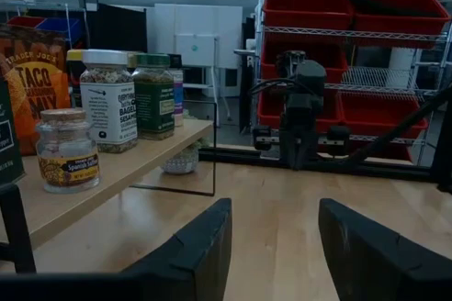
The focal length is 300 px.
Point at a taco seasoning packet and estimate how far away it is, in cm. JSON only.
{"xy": [24, 50], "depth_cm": 27.9}
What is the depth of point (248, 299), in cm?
32.2
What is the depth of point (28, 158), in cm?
28.5
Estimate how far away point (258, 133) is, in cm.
60.1
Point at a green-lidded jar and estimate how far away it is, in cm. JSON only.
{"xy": [152, 77], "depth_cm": 35.4}
